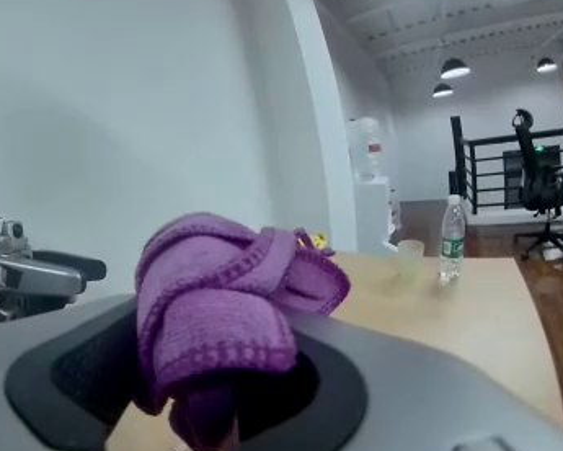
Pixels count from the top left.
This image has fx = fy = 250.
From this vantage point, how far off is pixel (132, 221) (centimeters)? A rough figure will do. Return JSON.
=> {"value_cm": 69}
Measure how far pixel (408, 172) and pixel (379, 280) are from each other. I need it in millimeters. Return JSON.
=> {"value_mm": 5160}
